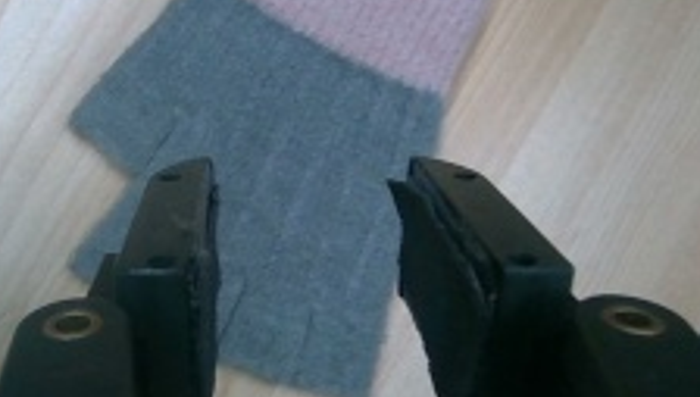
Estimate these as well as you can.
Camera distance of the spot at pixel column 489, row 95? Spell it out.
two hundred thirty-five millimetres
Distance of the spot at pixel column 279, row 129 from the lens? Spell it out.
two hundred ten millimetres
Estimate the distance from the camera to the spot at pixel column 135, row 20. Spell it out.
two hundred eleven millimetres
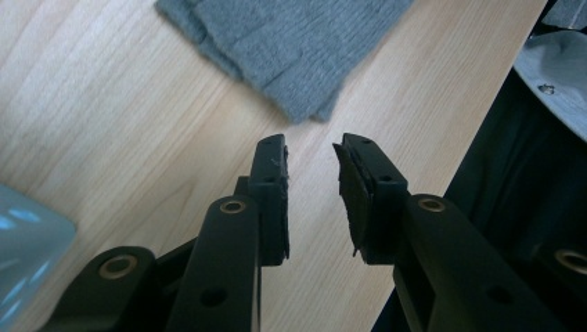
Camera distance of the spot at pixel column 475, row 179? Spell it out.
two hundred four millimetres
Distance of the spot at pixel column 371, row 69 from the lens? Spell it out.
one hundred sixty-eight millimetres
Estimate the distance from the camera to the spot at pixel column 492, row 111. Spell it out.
two hundred six millimetres
